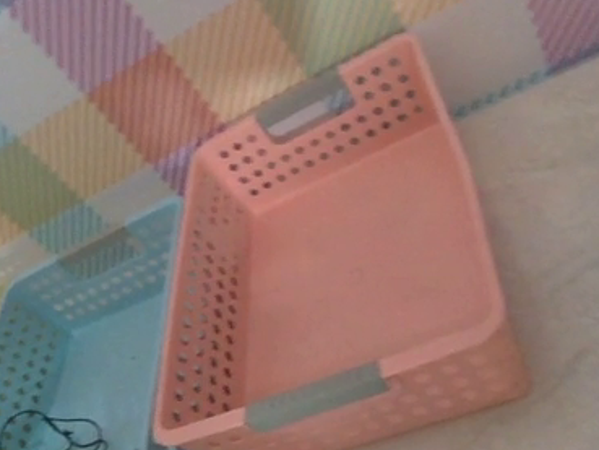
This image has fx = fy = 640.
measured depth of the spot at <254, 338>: 0.487 m
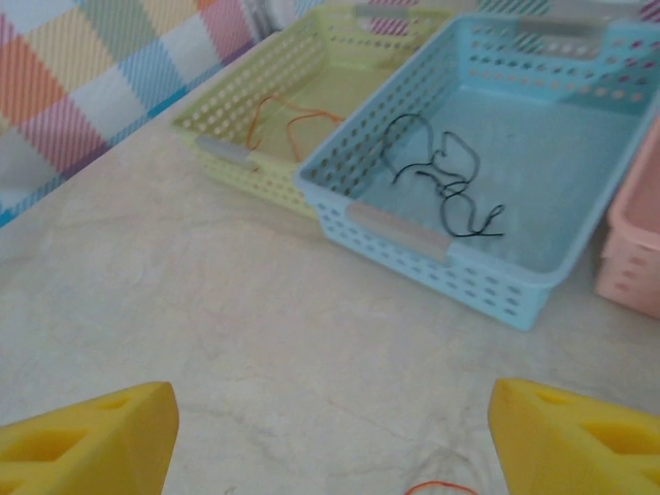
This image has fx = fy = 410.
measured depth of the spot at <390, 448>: 0.265 m
